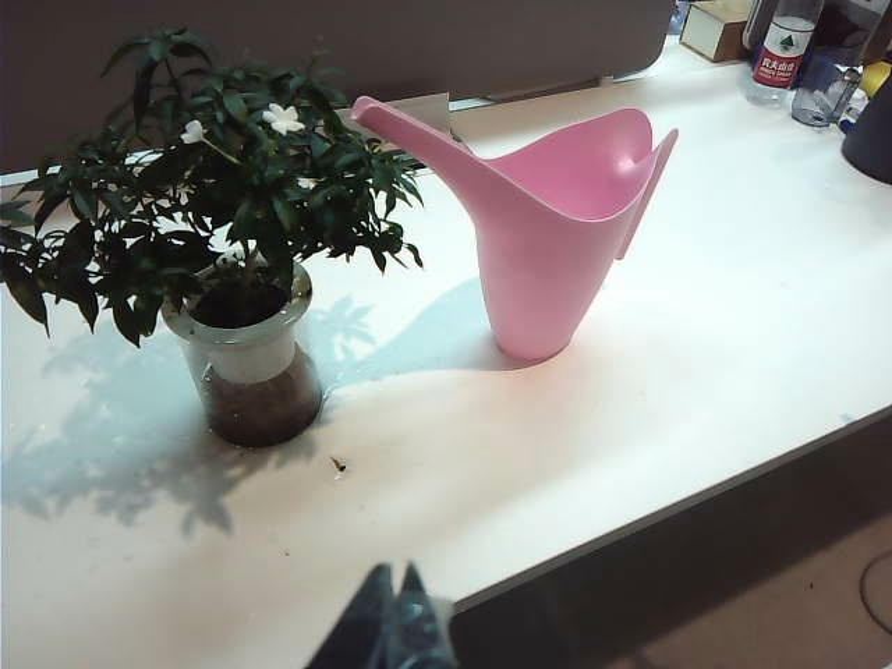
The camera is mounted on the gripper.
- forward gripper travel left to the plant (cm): 29.9
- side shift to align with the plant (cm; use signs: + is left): 13.0
